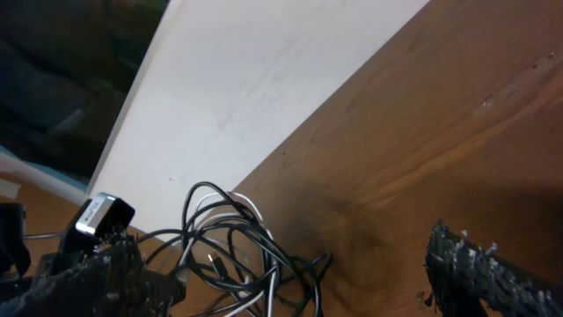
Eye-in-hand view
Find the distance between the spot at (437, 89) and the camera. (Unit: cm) 34.6 cm
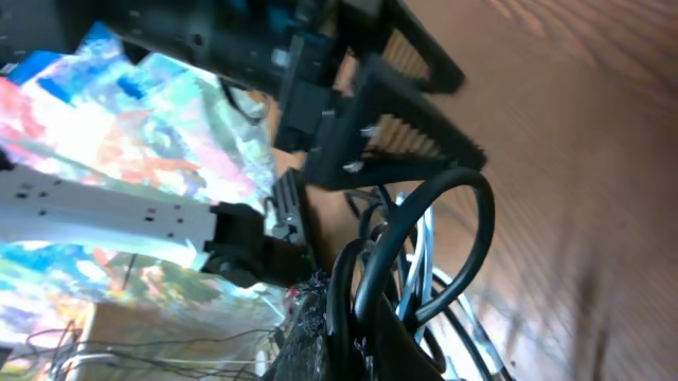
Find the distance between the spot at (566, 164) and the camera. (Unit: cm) 31.0 cm
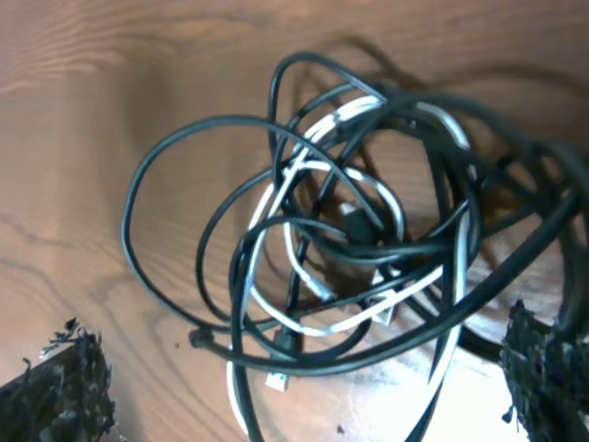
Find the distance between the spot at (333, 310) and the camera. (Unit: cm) 20.7 cm
